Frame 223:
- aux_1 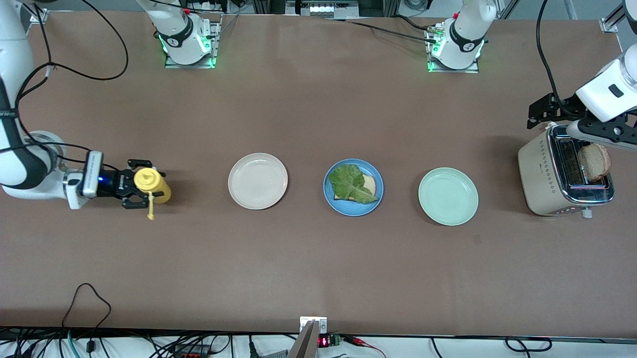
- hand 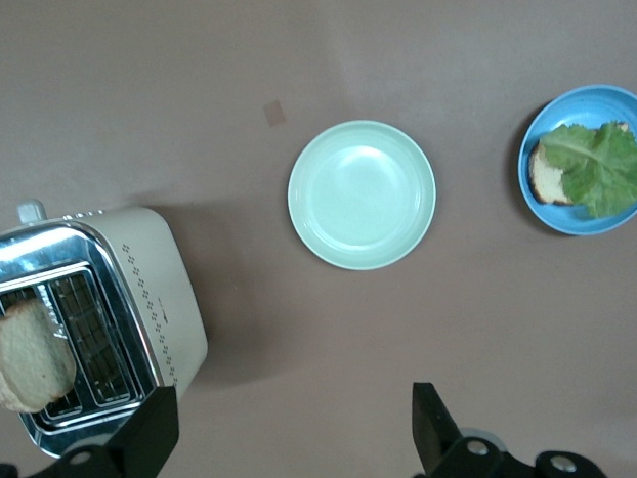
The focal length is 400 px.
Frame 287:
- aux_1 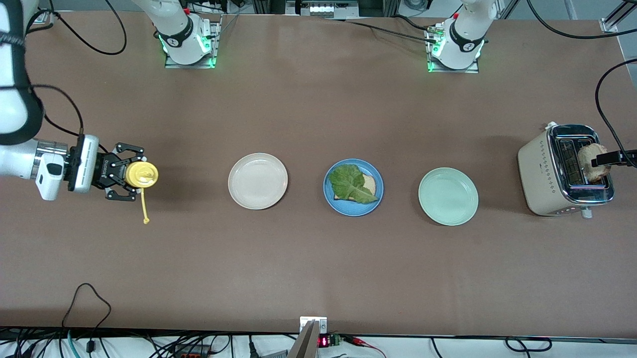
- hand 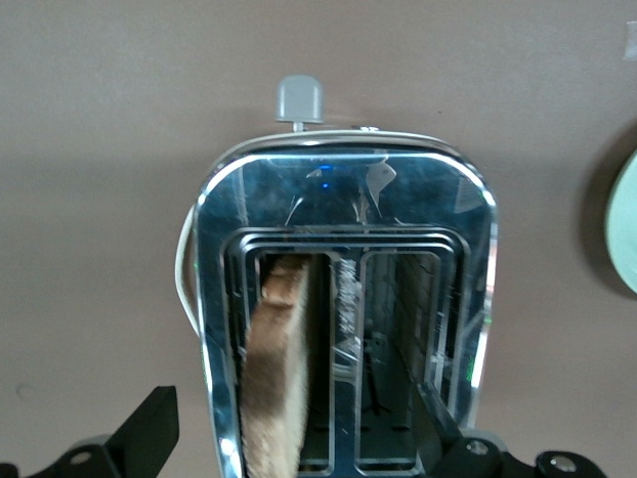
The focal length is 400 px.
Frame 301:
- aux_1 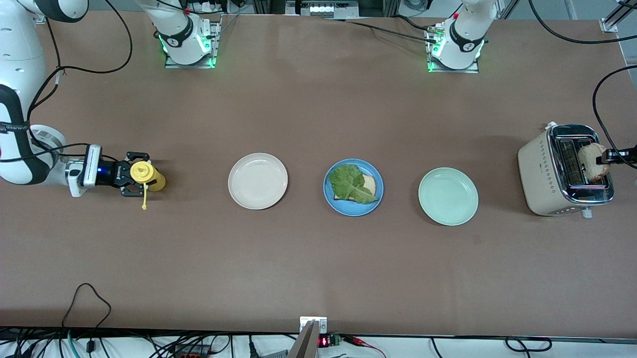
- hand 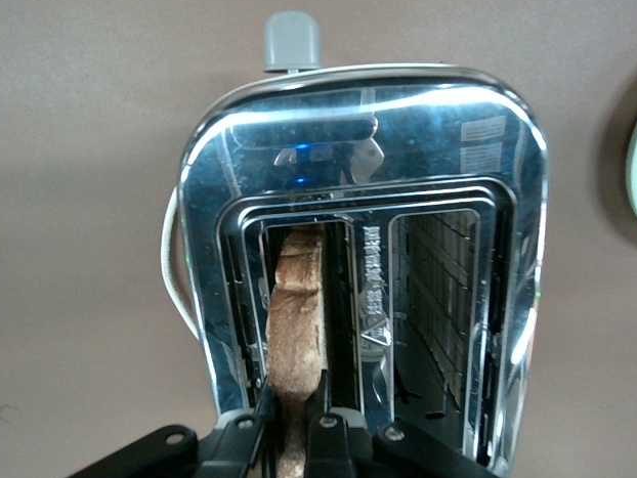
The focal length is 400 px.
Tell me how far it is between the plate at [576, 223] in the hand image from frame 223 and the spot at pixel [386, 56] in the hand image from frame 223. 35.1 centimetres
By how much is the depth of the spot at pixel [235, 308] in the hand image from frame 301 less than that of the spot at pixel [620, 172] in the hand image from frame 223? 35.3 centimetres
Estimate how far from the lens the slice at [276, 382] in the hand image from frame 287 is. 16.5 centimetres
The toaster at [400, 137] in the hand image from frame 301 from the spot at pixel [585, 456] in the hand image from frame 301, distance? 51.0 centimetres
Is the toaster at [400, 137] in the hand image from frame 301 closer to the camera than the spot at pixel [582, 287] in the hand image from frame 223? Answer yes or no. yes
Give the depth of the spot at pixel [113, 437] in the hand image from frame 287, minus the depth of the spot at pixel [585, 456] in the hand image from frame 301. -33.9 centimetres
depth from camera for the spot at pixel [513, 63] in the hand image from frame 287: 33.4 centimetres
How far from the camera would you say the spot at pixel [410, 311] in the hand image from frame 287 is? 22.1 centimetres
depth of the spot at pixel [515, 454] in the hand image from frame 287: 45.2 centimetres
